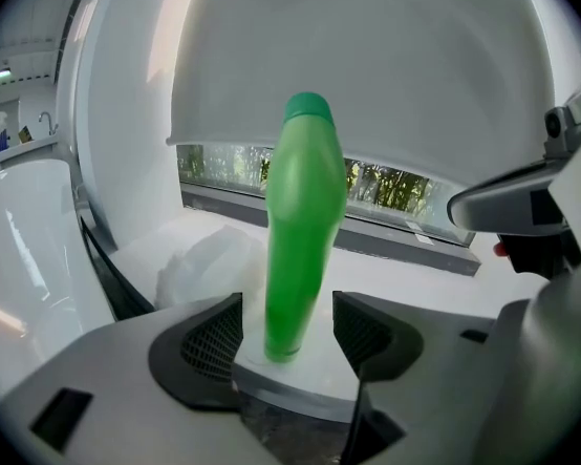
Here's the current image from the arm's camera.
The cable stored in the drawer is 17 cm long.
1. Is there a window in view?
Yes, below the blind.
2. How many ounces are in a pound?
16 ounces
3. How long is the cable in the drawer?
17 cm
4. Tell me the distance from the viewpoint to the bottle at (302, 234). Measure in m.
0.071
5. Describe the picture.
A green bottle stands upright between the dark-padded jaws of a gripper, with a white surface, a window and a lowered blind behind it.
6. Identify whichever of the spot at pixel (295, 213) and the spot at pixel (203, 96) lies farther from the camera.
spot at pixel (203, 96)
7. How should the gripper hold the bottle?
Close the jaws gently around its sides so it doesn't get squashed or slip.
